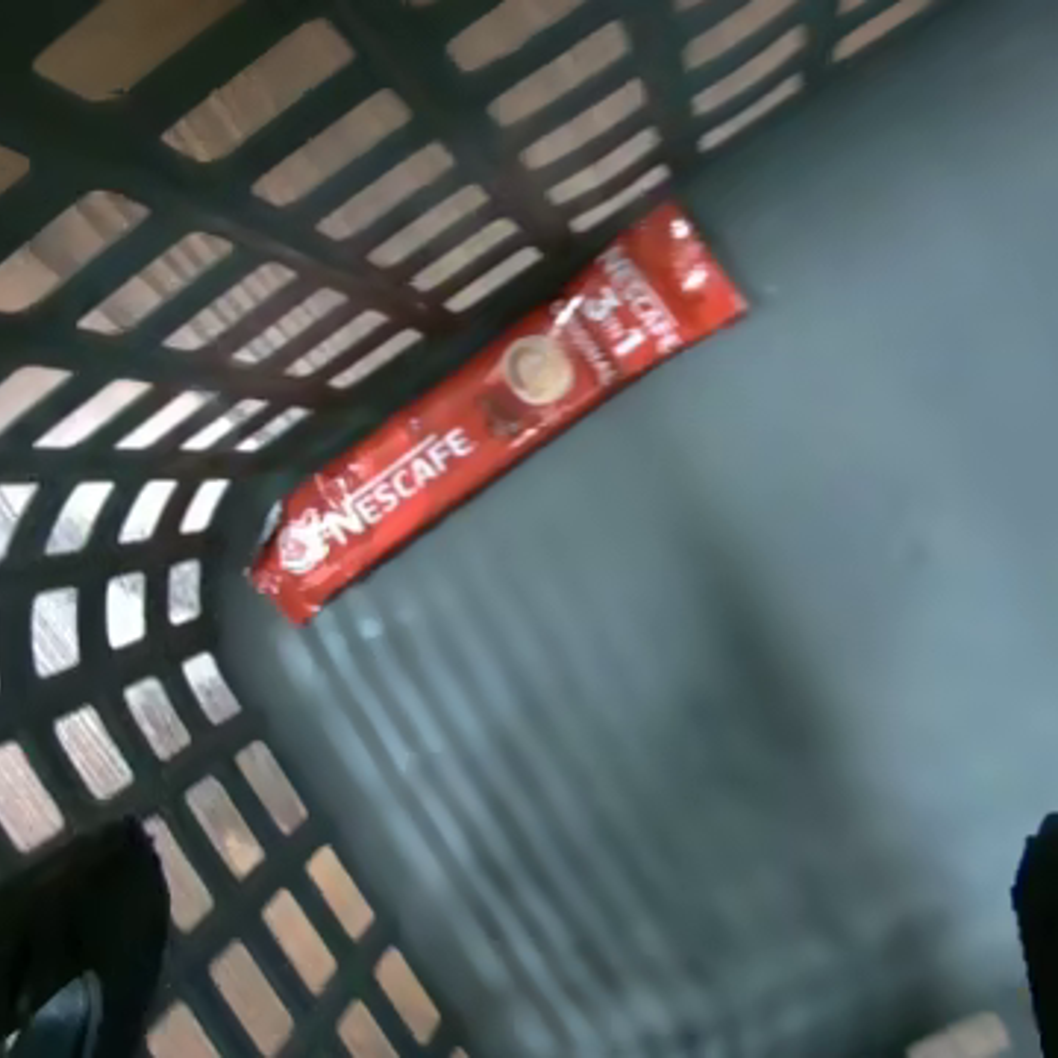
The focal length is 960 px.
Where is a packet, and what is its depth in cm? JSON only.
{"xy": [648, 298], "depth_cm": 24.7}
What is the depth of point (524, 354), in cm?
25.0
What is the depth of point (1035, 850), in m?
0.093
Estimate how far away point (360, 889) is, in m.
0.272
